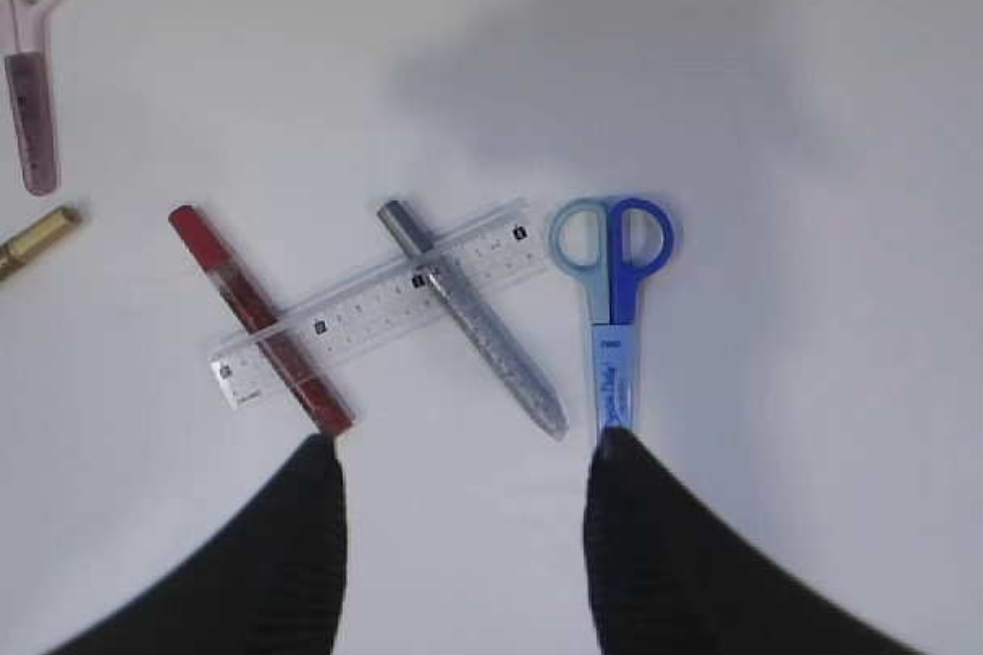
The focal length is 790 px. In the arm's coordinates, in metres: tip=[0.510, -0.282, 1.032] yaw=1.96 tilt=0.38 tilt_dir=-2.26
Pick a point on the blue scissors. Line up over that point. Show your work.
Blue scissors: pixel (611, 280)
Where the gripper would land: (549, 291)
Offset right in the picture ≈ 0.028 m
Offset up in the picture ≈ 0.006 m
Picture right, in the arm's axes = (cos(yaw), sin(yaw)) = (cos(1.96), sin(1.96)) = (-0.379, 0.925)
Picture up, in the arm's axes = (-sin(yaw), cos(yaw)) = (-0.925, -0.379)
Move = offset right × picture right + offset up × picture up = 0.028 × (-0.379, 0.925) + 0.006 × (-0.925, -0.379) = (-0.016, 0.024) m
New position = tip + move = (0.510, -0.282) + (-0.016, 0.024) = (0.494, -0.258) m
Distance to move = √((-0.016)² + 0.024²) = 0.029 m
Lined up before the move (within 0.02 m)? 0.029 ≥ 0.02, so no
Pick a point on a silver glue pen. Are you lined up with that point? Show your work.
Silver glue pen: pixel (468, 308)
Where the gripper would land: (549, 291)
Offset right in the picture ≈ -0.035 m
Offset up in the picture ≈ -0.006 m
Picture right, in the arm's axes = (cos(yaw), sin(yaw)) = (cos(1.96), sin(1.96)) = (-0.379, 0.925)
Picture up, in the arm's axes = (-sin(yaw), cos(yaw)) = (-0.925, -0.379)
Move = offset right × picture right + offset up × picture up = -0.035 × (-0.379, 0.925) + (-0.006) × (-0.925, -0.379) = (0.019, -0.030) m
New position = tip + move = (0.510, -0.282) + (0.019, -0.030) = (0.529, -0.312) m
Distance to move = √(0.019² + (-0.030)²) = 0.036 m
Lined up (within 0.02 m)? 0.036 ≥ 0.02, so no
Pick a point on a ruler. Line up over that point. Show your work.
Ruler: pixel (388, 301)
Where the gripper would land: (549, 291)
Offset right in the picture ≈ -0.070 m
Offset up in the picture ≈ -0.004 m
Picture right, in the arm's axes = (cos(yaw), sin(yaw)) = (cos(1.96), sin(1.96)) = (-0.379, 0.925)
Picture up, in the arm's axes = (-sin(yaw), cos(yaw)) = (-0.925, -0.379)
Move = offset right × picture right + offset up × picture up = -0.070 × (-0.379, 0.925) + (-0.004) × (-0.925, -0.379) = (0.030, -0.063) m
New position = tip + move = (0.510, -0.282) + (0.030, -0.063) = (0.540, -0.345) m
Distance to move = √(0.030² + (-0.063)²) = 0.070 m
Lined up before the move (within 0.02 m)? 0.070 ≥ 0.02, so no
